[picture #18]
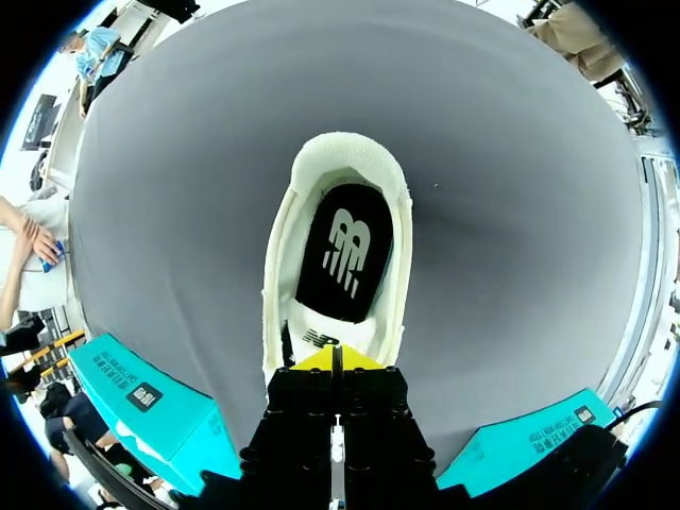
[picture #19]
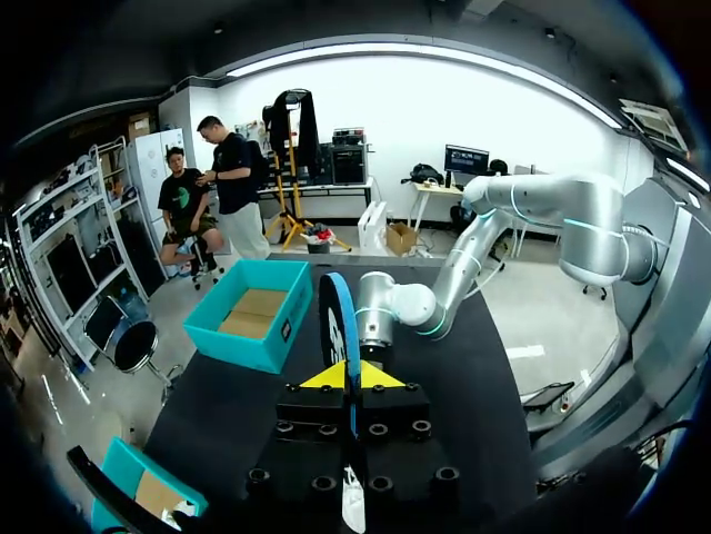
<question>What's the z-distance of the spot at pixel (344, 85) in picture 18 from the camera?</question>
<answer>Maybe 17.1 cm.</answer>
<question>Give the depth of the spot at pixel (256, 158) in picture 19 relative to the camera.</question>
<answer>About 159.3 cm.</answer>
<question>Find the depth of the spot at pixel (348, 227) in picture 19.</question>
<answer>339.1 cm, roughly.</answer>
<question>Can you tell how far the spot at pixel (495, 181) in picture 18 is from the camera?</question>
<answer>Estimated at 17.0 cm.</answer>
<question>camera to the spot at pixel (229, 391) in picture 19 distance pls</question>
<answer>51.7 cm.</answer>
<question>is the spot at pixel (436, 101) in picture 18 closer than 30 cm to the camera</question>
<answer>Yes.</answer>
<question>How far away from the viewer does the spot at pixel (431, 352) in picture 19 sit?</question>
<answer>62.4 cm, roughly.</answer>
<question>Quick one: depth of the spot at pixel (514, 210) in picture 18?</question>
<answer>It's roughly 17.2 cm from the lens.</answer>
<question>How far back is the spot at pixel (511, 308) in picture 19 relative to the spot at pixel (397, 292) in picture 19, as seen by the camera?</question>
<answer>I'd say 122.5 cm.</answer>
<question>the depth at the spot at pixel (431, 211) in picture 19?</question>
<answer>Around 312.3 cm.</answer>
